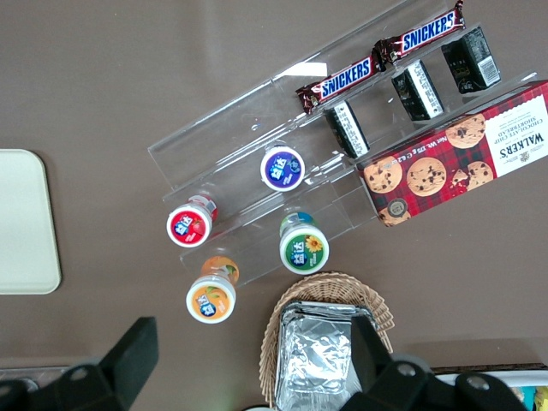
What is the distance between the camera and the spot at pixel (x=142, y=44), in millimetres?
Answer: about 530 mm
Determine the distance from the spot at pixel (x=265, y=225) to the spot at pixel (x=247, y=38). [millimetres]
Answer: about 298 mm
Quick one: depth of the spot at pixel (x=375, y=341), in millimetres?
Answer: about 118 mm
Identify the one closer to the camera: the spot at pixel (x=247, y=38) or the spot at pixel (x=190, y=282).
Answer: the spot at pixel (x=247, y=38)
